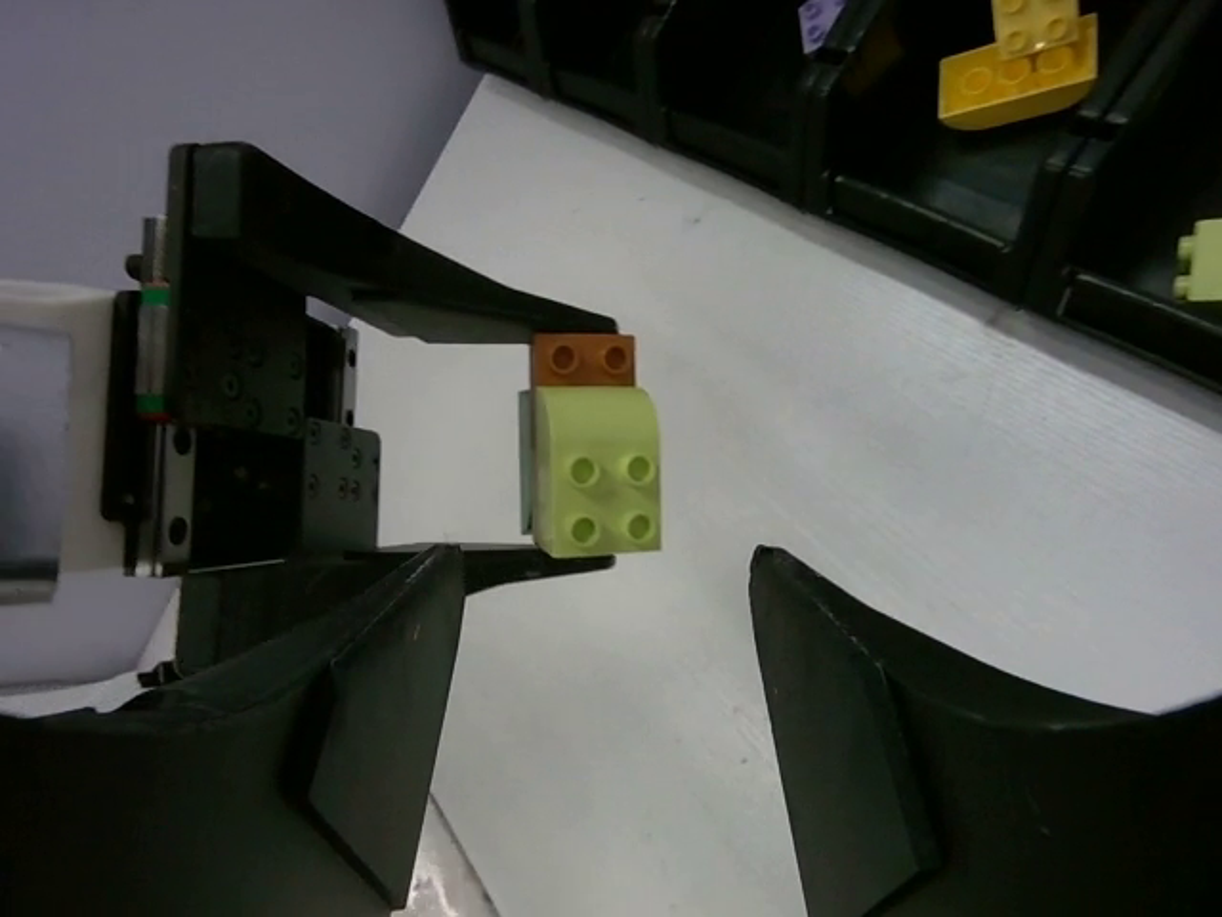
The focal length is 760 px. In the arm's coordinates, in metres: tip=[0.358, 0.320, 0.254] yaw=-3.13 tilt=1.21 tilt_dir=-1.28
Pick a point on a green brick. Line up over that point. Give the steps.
Green brick: at (596, 434)
Spot straight below the gripper: (931, 613)
Gap right in the picture: about -0.032 m
Gap up in the picture: about 0.040 m
Picture right, in the arm's axes = (cos(yaw), sin(yaw)) = (cos(-3.13), sin(-3.13)) = (-1.000, -0.012)
Picture up, in the arm's axes = (-sin(yaw), cos(yaw)) = (0.012, -1.000)
Move = gap right * picture right + gap up * picture up = -0.032 * (-1.000, -0.012) + 0.040 * (0.012, -1.000) = (0.032, -0.040) m
Goal = tip + move = (0.358, 0.320) + (0.032, -0.040) = (0.390, 0.280) m
Length of the move = sqrt(0.032^2 + (-0.040)^2) = 0.051 m
Lined up before moving (within 0.02 m)? 0.051 >= 0.02, so no
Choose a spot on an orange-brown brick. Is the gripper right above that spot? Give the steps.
Orange-brown brick: at (562, 358)
Spot straight below the gripper: (931, 613)
Gap right in the picture: about -0.044 m
Gap up in the picture: about 0.067 m
Picture right, in the arm's axes = (cos(yaw), sin(yaw)) = (cos(-3.13), sin(-3.13)) = (-1.000, -0.012)
Picture up, in the arm's axes = (-sin(yaw), cos(yaw)) = (0.012, -1.000)
Move = gap right * picture right + gap up * picture up = -0.044 * (-1.000, -0.012) + 0.067 * (0.012, -1.000) = (0.045, -0.066) m
Goal = tip + move = (0.358, 0.320) + (0.045, -0.066) = (0.403, 0.254) m
Length of the move = sqrt(0.045^2 + (-0.066)^2) = 0.080 m
Lined up (within 0.02 m)? 0.080 >= 0.02, so no
